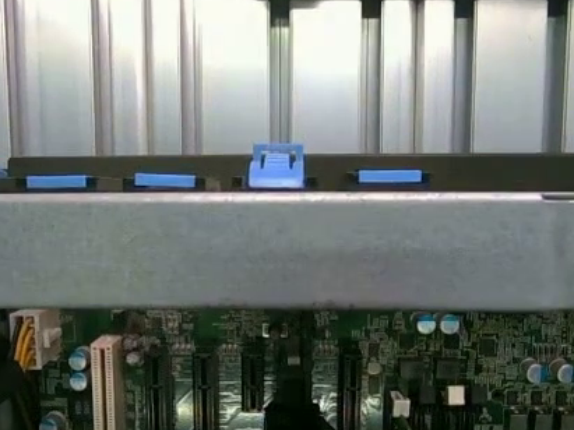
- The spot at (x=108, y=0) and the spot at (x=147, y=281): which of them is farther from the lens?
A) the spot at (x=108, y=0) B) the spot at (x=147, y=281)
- A)
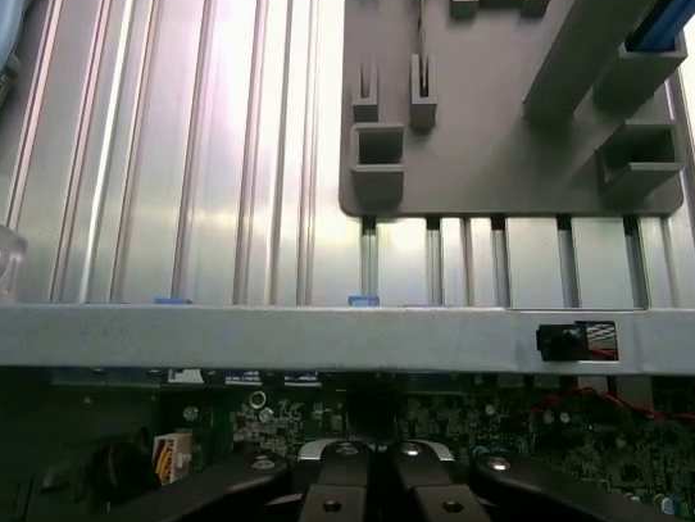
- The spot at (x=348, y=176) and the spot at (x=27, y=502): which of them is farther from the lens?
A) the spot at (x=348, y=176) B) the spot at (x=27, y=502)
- A)
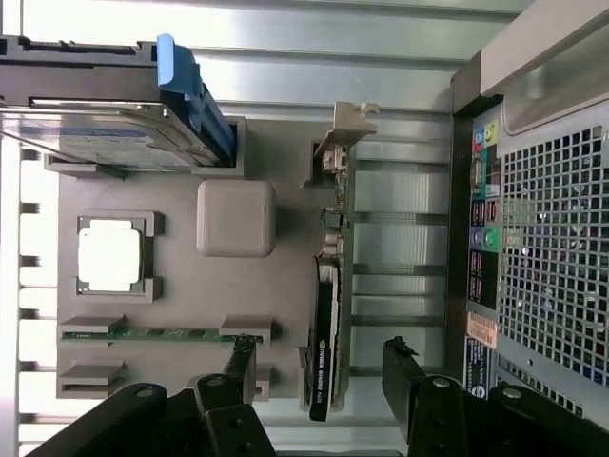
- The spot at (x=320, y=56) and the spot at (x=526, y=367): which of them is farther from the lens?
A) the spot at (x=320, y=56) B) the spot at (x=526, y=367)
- A)
